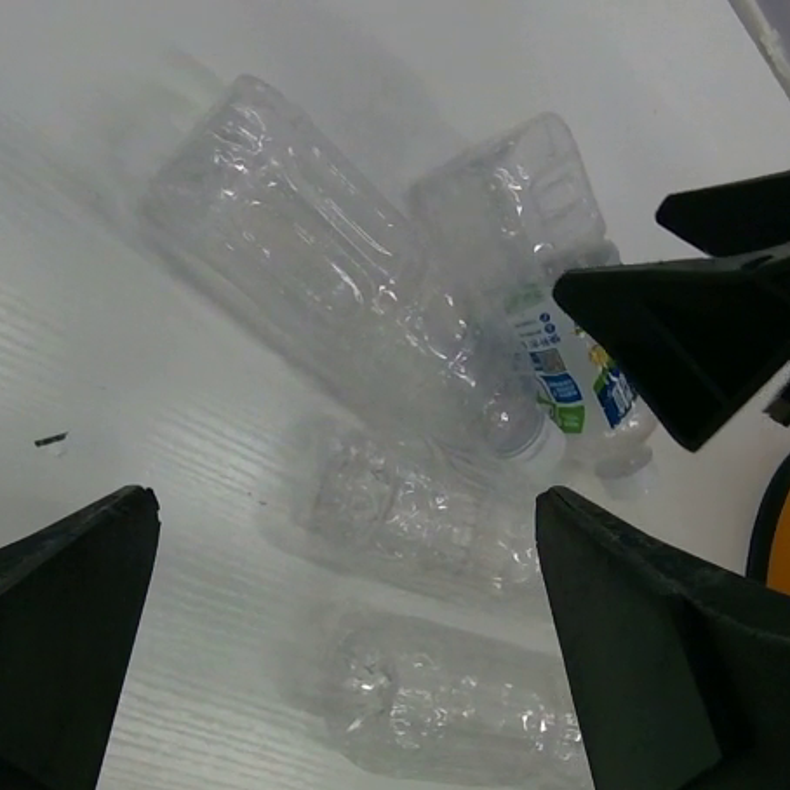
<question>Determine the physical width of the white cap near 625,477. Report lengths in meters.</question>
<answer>0.03m</answer>
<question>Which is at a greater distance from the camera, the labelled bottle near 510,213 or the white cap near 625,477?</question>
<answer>the white cap</answer>
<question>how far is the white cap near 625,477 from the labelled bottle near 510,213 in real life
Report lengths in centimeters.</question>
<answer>15cm</answer>
